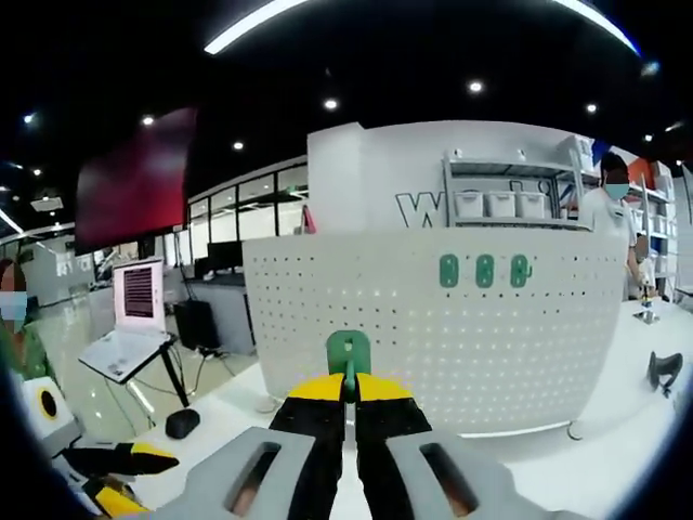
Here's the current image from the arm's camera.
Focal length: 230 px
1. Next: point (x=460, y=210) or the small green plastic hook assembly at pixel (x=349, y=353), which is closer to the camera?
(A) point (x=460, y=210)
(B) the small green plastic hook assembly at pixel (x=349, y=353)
B
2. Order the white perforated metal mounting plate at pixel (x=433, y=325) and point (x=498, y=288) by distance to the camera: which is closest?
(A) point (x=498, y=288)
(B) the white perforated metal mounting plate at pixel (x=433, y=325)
A
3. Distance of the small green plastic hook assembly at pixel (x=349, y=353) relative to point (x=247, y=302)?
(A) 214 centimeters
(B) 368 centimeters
A
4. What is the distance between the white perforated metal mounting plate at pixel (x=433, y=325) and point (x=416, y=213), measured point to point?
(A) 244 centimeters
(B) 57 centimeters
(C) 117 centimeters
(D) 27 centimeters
A
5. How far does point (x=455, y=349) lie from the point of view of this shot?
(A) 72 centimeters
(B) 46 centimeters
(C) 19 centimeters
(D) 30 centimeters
D
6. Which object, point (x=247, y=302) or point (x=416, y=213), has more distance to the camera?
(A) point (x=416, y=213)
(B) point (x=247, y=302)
A
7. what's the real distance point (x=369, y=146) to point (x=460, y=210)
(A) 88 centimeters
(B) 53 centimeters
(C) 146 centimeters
C
